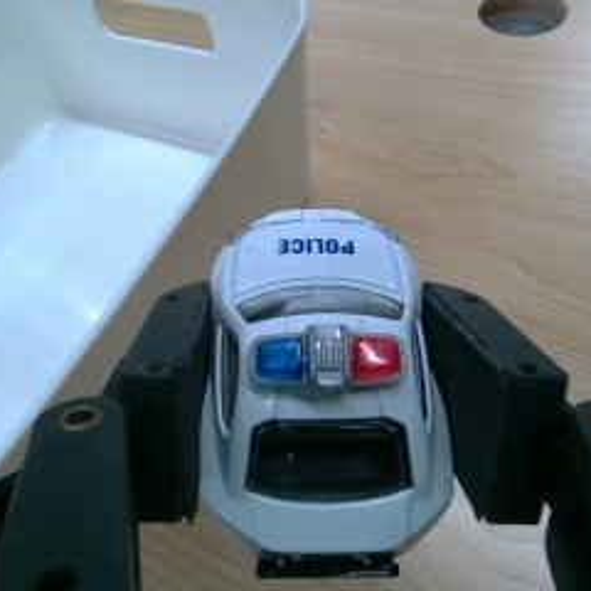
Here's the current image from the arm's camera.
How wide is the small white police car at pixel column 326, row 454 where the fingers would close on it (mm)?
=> About 37 mm, judging by the image.
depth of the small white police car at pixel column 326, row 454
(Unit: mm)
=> It's 83 mm away.
